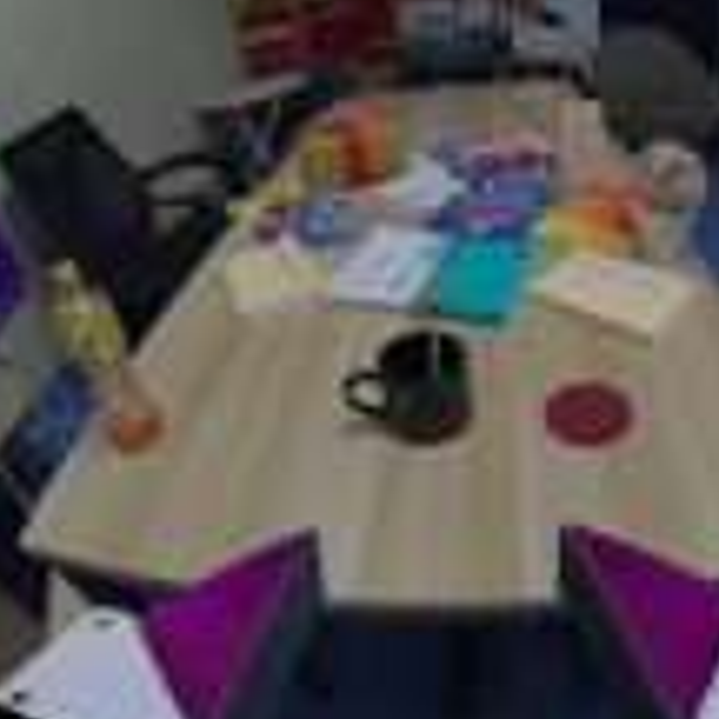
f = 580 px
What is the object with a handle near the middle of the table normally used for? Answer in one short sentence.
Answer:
It is normally used for drinking hot drinks such as coffee or tea.
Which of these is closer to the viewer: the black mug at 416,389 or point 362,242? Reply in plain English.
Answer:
The black mug at 416,389 is nearer the lens.
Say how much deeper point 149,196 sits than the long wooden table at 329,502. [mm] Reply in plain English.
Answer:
Approximately 1354 mm.
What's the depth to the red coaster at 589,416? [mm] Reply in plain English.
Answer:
Estimated at 559 mm.
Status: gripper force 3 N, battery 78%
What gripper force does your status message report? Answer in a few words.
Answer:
3 N
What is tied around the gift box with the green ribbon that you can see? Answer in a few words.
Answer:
The ribbon is red, not green.
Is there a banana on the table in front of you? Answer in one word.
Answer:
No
